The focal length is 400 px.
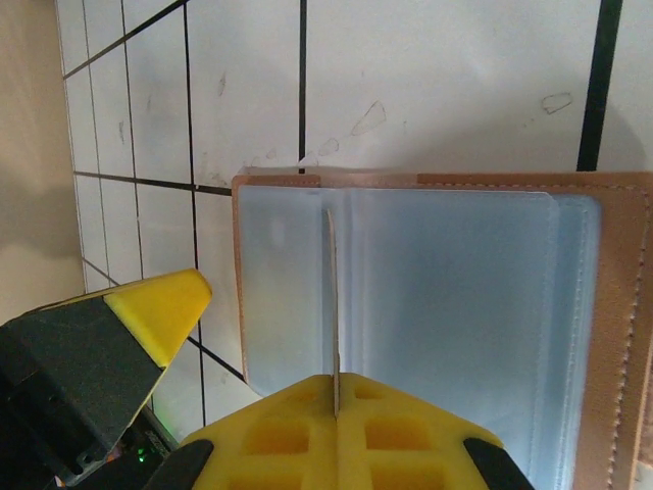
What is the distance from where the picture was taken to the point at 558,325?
9.0 cm

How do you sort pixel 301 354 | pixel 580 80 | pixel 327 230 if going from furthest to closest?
pixel 301 354 → pixel 327 230 → pixel 580 80

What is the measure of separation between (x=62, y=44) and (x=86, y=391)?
421 millimetres

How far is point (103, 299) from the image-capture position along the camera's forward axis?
0.15 metres

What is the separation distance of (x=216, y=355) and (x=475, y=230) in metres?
0.19

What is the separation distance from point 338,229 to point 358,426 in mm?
77

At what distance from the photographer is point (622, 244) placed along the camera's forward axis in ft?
0.27

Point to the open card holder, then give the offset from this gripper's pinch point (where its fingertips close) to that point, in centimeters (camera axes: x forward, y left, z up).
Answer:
[449, 306], offset (1.6, -3.1, 1.9)

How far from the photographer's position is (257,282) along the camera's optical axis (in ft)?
0.58

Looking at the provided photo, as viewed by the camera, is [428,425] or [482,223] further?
[482,223]

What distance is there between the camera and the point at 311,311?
0.498 ft

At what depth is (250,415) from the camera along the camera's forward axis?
72 millimetres

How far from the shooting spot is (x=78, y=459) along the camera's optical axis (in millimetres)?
149

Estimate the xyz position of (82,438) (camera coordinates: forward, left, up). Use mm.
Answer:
(150, 92, -71)

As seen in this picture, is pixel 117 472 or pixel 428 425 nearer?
pixel 428 425

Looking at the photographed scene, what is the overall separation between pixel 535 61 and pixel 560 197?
3.3 cm

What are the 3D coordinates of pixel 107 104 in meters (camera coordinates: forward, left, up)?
(0.333, 0.182, 0.121)

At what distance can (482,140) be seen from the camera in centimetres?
10.6
